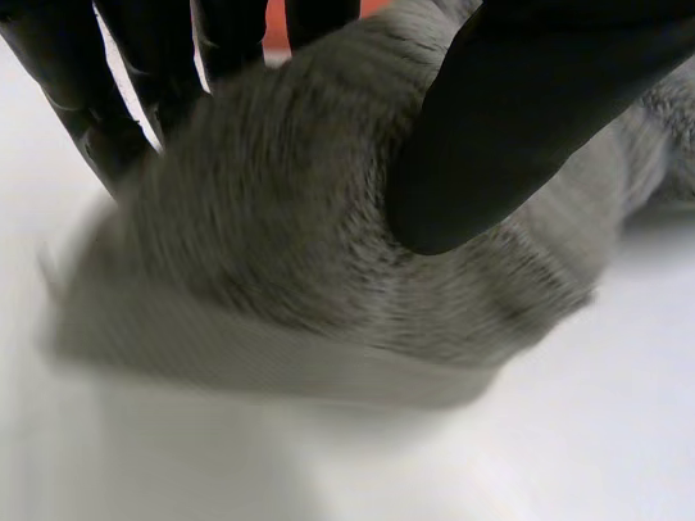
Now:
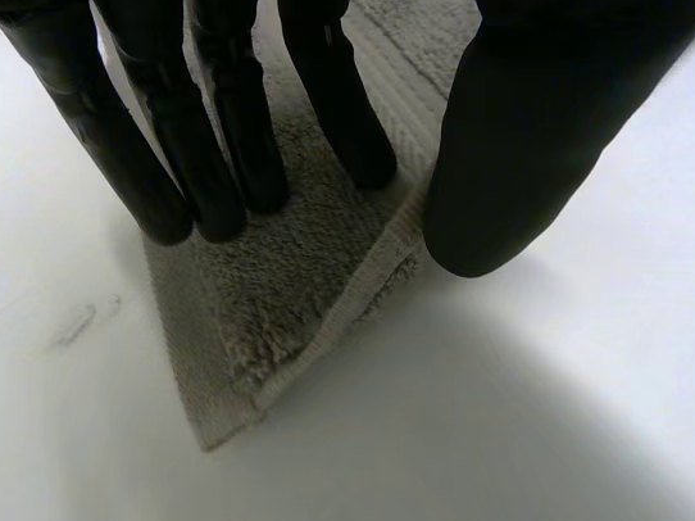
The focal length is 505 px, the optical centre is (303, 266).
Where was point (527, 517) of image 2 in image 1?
out of view
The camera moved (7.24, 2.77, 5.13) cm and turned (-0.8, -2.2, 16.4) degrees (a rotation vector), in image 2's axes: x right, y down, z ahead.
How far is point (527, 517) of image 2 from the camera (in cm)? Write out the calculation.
In image 1: out of view, so can't triangulate
Estimated depth ≈ 9.8 cm
